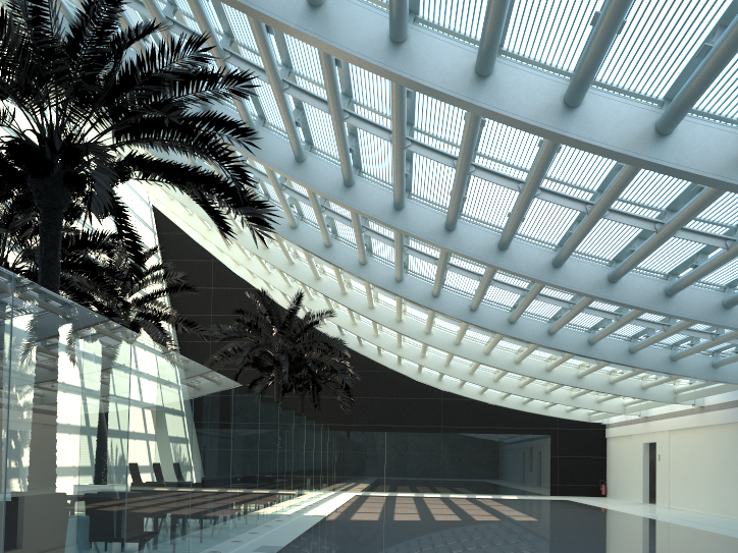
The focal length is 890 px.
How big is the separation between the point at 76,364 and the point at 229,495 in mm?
7288

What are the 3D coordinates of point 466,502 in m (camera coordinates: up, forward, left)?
(-8.03, 31.04, -3.49)

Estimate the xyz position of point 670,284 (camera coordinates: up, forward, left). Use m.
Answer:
(-0.16, 15.00, -4.96)

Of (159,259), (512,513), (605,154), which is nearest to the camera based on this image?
(605,154)

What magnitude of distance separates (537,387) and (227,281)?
612 inches

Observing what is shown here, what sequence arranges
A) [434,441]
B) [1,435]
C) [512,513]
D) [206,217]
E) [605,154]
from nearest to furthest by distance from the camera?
[1,435] < [605,154] < [512,513] < [206,217] < [434,441]

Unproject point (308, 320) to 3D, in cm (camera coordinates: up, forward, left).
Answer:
(-141, 2856, 195)

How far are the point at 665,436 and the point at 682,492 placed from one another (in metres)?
2.55

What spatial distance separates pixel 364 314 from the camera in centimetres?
2763

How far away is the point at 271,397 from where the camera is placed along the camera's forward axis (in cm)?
3985

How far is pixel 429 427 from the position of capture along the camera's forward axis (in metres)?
39.3

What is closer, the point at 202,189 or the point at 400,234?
the point at 202,189

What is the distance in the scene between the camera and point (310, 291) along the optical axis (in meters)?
34.2

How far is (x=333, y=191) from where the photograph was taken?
51.7 feet

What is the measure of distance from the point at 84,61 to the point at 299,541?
27.6ft

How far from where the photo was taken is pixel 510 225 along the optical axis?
1403 centimetres

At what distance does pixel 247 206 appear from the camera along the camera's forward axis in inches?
391

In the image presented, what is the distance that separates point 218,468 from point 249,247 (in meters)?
15.3

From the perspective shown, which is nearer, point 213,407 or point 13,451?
point 13,451

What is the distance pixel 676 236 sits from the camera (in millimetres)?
12402

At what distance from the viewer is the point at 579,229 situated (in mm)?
13174

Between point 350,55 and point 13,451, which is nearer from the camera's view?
point 13,451

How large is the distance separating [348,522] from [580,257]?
316 inches
